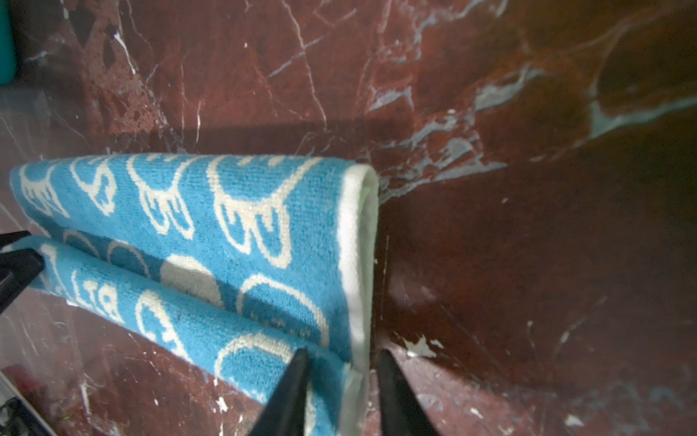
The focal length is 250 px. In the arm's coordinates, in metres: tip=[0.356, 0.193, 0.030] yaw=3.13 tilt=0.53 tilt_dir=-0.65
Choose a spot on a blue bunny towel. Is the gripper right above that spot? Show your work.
Blue bunny towel: at (214, 251)
Where the gripper would land: (336, 359)
Error right in the image ≈ -0.062 m
Error up in the image ≈ 0.033 m
Image right, in the arm's axes = (cos(yaw), sin(yaw)) = (cos(3.13), sin(3.13)) = (-1.000, 0.012)
Image up, in the arm's axes = (-sin(yaw), cos(yaw)) = (-0.012, -1.000)
Move = error right × image right + error up × image up = -0.062 × (-1.000, 0.012) + 0.033 × (-0.012, -1.000) = (0.062, -0.034) m
New position = tip + move = (0.356, 0.193) + (0.062, -0.034) = (0.418, 0.159) m
Length of the move = √(0.062² + (-0.034)²) = 0.071 m
Lined up (within 0.02 m)? 0.071 ≥ 0.02, so no
